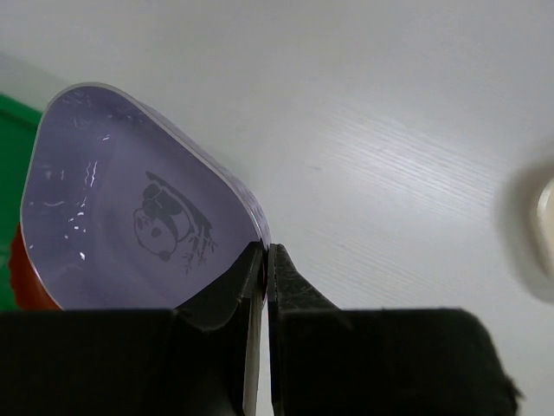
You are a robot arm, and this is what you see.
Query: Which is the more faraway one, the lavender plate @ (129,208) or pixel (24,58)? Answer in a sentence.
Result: My answer is pixel (24,58).
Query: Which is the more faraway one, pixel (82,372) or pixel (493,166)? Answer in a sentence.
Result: My answer is pixel (493,166).
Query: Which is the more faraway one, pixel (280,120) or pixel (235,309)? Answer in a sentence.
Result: My answer is pixel (280,120).
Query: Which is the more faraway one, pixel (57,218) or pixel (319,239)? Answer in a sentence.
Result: My answer is pixel (319,239).
